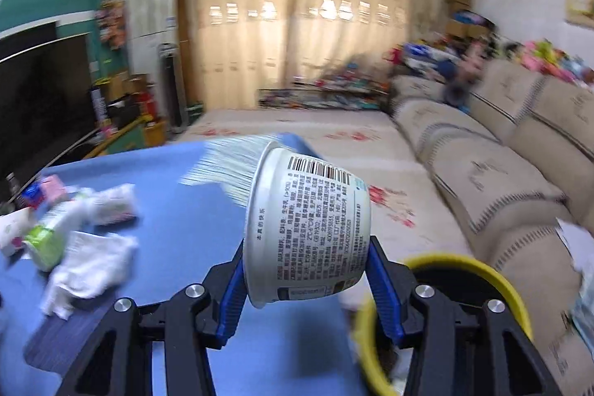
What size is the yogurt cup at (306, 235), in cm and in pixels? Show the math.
Real size ~ 6.6 cm
Endpoints: (299, 300), (315, 158)
Size in pixels = sqrt((315 - 299)**2 + (300 - 158)**2) = 143 px
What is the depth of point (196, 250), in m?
0.256
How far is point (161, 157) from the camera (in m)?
0.402
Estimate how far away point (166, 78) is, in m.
1.992
